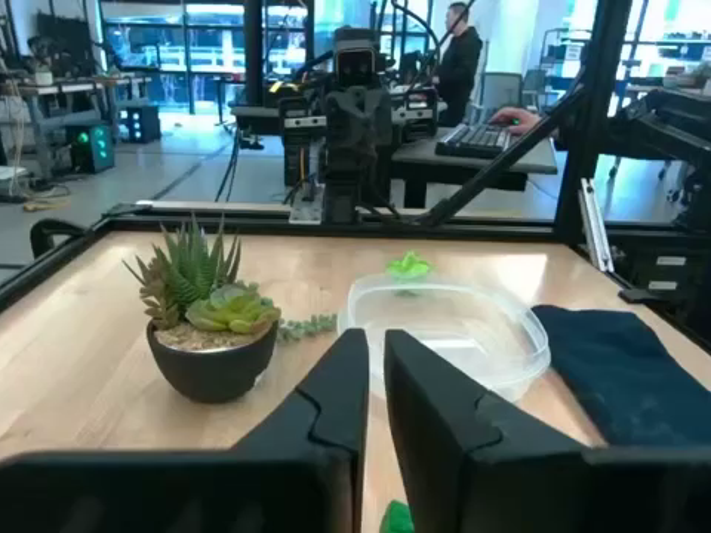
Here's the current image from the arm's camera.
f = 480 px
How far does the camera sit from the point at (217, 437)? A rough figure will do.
340 millimetres
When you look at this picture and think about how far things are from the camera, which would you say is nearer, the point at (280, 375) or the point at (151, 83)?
the point at (280, 375)
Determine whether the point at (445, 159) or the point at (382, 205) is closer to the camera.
the point at (382, 205)
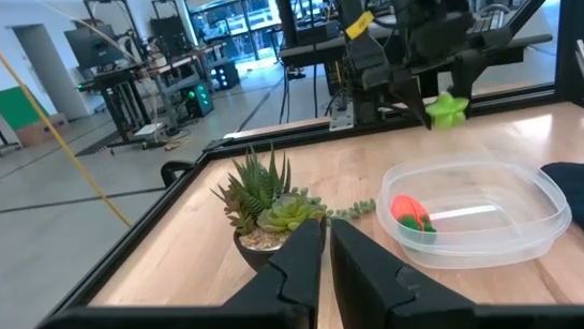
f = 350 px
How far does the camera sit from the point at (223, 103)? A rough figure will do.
4883 millimetres
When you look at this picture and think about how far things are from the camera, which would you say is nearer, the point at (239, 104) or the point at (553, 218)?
the point at (553, 218)
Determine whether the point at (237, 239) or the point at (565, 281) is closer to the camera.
the point at (565, 281)
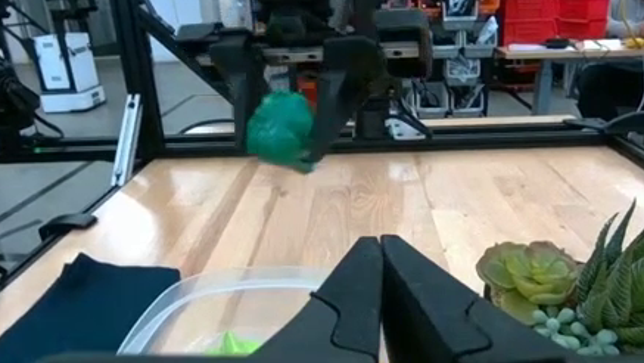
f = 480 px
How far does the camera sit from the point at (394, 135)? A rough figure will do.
740 millimetres
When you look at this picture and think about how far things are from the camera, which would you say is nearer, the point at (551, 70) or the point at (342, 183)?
the point at (342, 183)
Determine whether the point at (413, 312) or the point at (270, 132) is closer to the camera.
the point at (413, 312)
